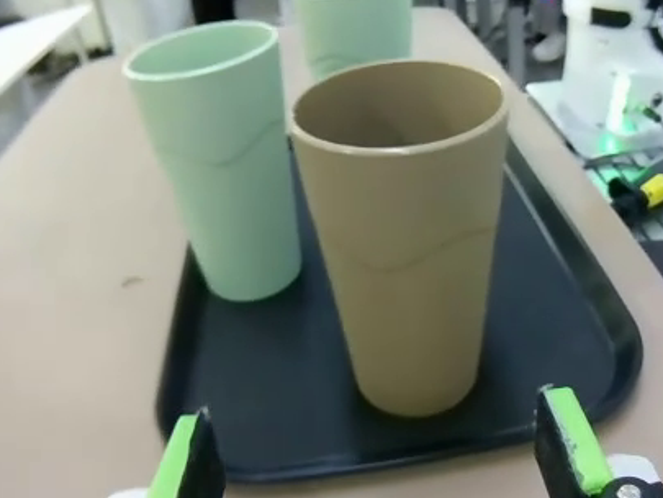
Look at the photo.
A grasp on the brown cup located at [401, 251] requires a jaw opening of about 71 mm.
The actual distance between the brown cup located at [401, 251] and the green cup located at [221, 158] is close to 134 mm.
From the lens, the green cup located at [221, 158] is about 312 mm away.
